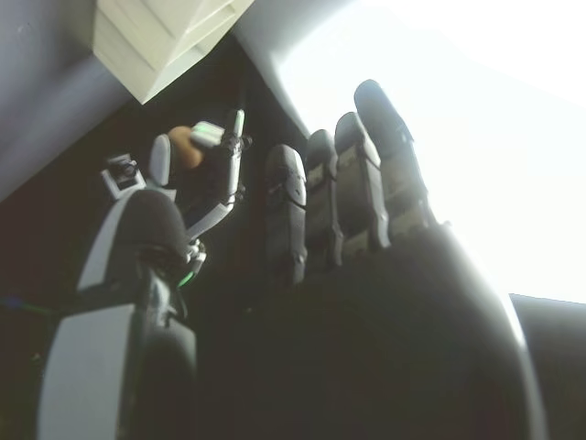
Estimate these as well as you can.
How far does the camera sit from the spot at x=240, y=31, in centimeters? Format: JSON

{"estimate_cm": 65.2}

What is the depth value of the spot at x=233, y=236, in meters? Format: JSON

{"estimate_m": 0.862}

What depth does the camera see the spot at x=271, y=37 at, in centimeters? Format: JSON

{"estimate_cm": 61.3}

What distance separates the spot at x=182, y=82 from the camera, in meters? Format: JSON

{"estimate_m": 0.770}

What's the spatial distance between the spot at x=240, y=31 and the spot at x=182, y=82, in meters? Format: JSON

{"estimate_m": 0.218}

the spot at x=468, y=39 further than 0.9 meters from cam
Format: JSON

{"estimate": false}

